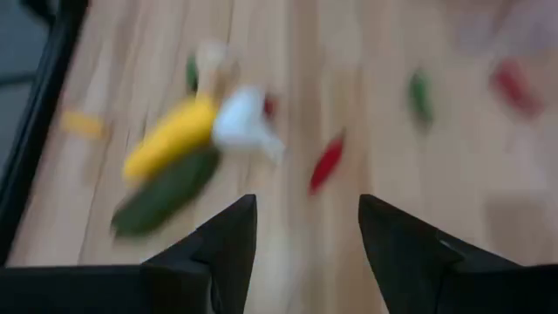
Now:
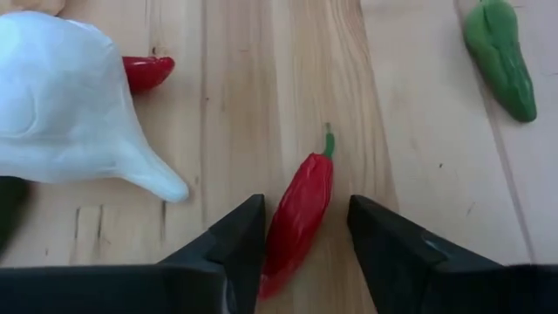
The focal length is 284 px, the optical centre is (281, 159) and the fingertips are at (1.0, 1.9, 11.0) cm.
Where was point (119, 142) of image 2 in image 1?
[262, 134]
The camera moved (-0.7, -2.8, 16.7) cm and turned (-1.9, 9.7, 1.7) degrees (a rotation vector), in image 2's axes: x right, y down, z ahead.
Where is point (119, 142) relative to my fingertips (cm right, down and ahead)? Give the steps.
Same point in image 1: (262, 134)
Lens distortion: small
Without the rotation = (262, 134) rotated by (1.9, -9.7, -1.7) degrees = (212, 125)
Shift in x = 212 - 119 = 93 px
Pixels from centre = 212 - 281 = -69 px
Depth = (focal length * move right - pixels from centre * move ahead) / shift = (284 * (-0.7) - (-69) * 16.7) / 93 = (-198.8 - (-1152.3)) / 93 = 953.5 / 93 = 10.3 cm
Right of the camera = (x - centre x) * depth / focal length = (119 - 281) * 10.3 / 284 = -5.9 cm
Down from the camera = (y - centre y) * depth / focal length = (142 - 159) * 10.3 / 284 = -0.6 cm
Offset = (right, down, depth) - fingertips = (-5.9, -0.6, 10.3) - (1.0, 1.9, 11.0) = (-6.9, -2.5, -0.7) cm
Would closing now pinch that exact spot? no
